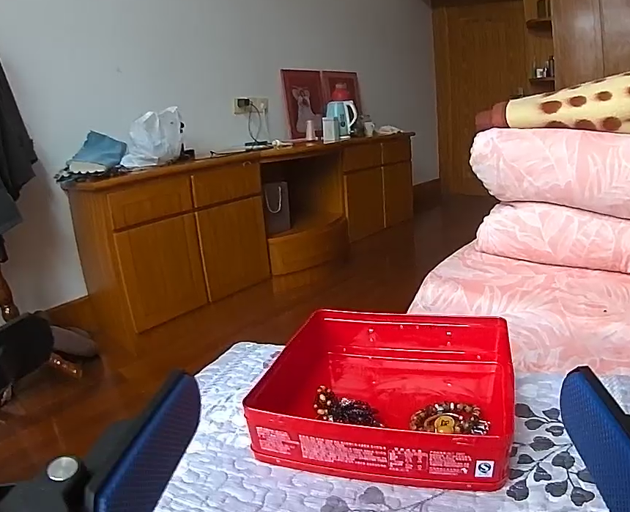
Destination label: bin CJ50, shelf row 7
**Let me know the depth of the surface at column 138, row 276. Give it in millimeters.**
1676 millimetres

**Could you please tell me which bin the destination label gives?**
Bin CJ50

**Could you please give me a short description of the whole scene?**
This is an indoor room with a dark wooden floor and a long wooden cabinet along a pale wall, with various household items on top. In the foreground, an open red container holding beaded items sits on a quilted cover between two gripper fingers. On the right, folded pink bedding is stacked up.

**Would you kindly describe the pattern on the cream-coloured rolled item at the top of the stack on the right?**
Brown spots

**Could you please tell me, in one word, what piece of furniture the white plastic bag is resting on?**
Cabinet

